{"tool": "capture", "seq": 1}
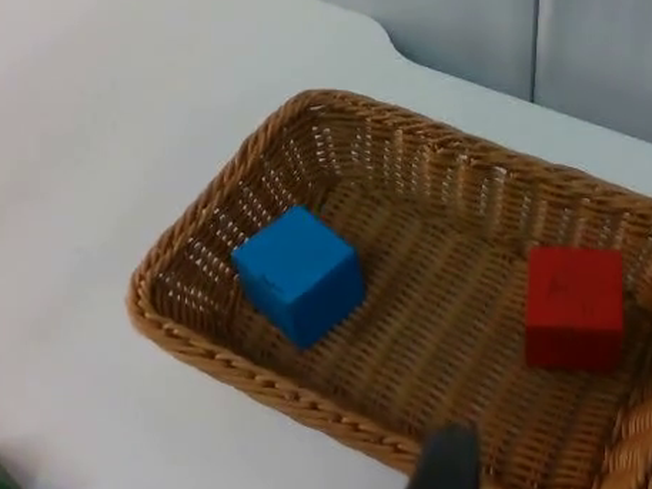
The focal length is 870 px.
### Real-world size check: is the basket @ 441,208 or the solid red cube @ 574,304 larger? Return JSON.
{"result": "basket"}

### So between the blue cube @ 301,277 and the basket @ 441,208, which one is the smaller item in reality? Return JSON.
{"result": "blue cube"}

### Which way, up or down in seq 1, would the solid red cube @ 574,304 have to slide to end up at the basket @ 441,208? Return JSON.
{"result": "up"}

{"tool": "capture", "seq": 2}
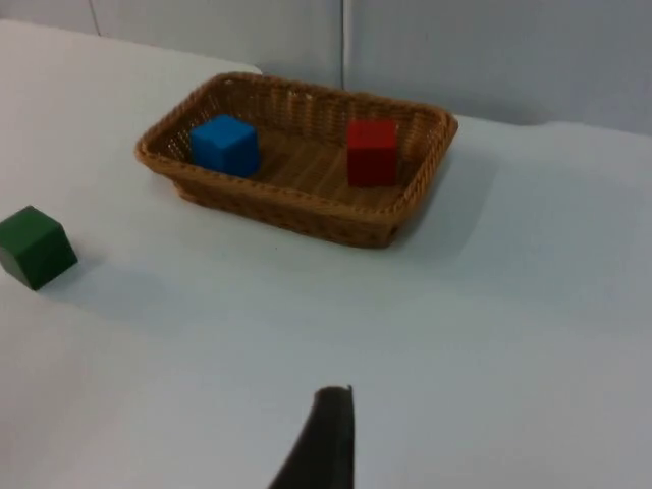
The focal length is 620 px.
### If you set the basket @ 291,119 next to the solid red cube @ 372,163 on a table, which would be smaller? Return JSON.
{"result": "solid red cube"}

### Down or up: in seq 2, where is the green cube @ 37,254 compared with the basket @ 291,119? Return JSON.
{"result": "down"}

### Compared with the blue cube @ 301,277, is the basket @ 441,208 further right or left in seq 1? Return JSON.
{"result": "right"}

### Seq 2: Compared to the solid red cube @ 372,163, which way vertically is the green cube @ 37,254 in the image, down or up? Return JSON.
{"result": "down"}

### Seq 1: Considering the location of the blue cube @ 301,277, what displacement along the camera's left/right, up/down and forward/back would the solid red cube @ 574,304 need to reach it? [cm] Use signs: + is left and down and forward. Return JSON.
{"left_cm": 14.2, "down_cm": -1.3, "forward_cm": 2.1}

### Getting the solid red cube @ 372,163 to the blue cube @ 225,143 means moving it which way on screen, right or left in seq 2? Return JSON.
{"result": "left"}

